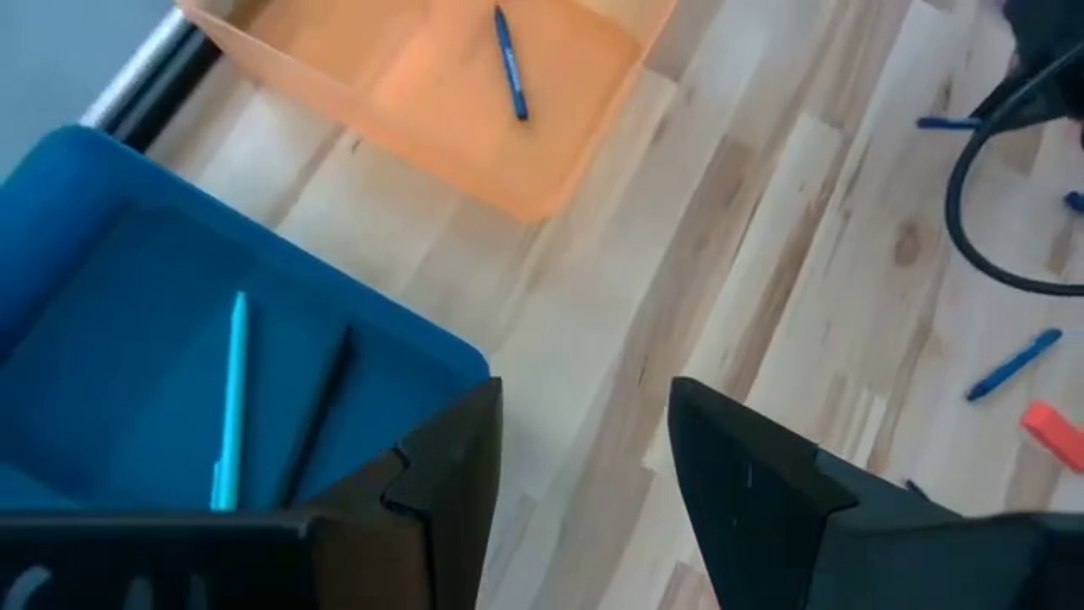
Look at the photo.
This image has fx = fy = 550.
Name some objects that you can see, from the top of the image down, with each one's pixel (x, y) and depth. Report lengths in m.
- dark blue pen: [508, 56], 0.376 m
- orange plastic bin: [424, 82], 0.372 m
- blue plastic bin: [121, 277], 0.322 m
- blue pen: [1005, 371], 0.370 m
- light blue pen: [226, 476], 0.299 m

